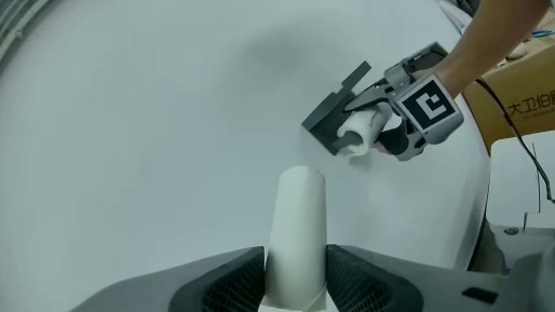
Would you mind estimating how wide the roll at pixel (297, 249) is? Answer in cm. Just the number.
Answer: 4
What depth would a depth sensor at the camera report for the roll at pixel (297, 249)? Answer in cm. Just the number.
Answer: 9
